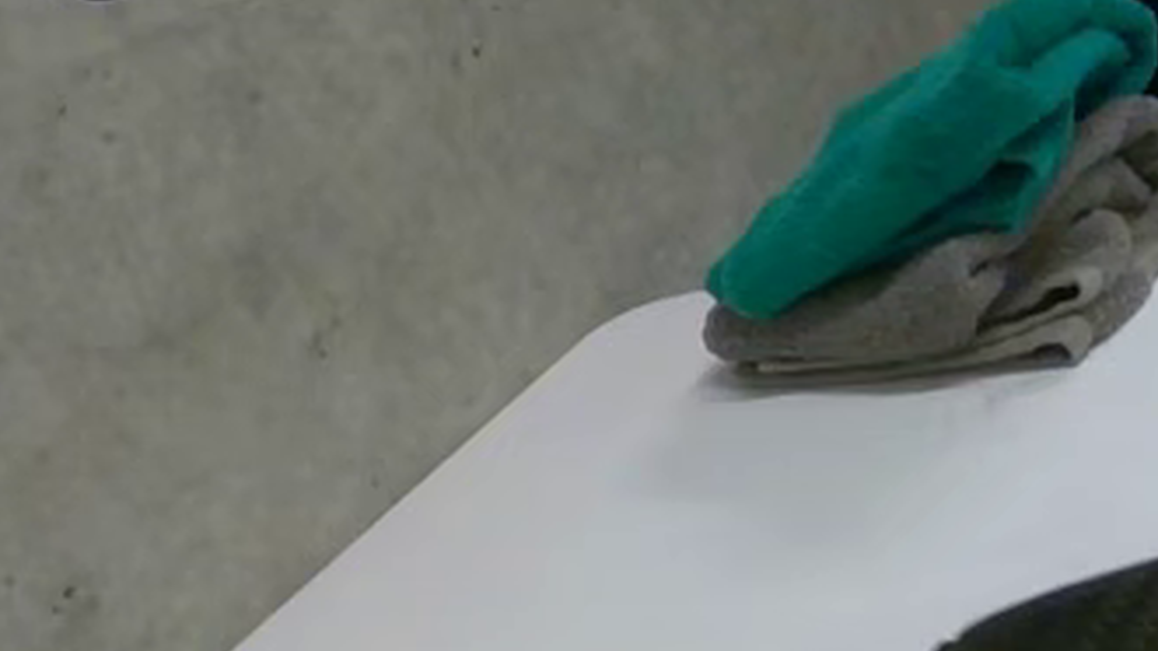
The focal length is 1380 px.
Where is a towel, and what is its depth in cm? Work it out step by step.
Pixel: (946, 152)
Endpoints: (730, 306), (1151, 22)
Size in pixels = sqrt((1151 - 730)^2 + (306 - 22)^2) = 508 px
Real size ≈ 23.0 cm
Distance = focal length * real size / size in pixels = 1380 * 23.0 / 508 = 62.5 cm
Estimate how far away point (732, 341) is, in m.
0.701
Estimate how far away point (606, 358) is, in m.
0.902
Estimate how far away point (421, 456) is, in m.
0.847
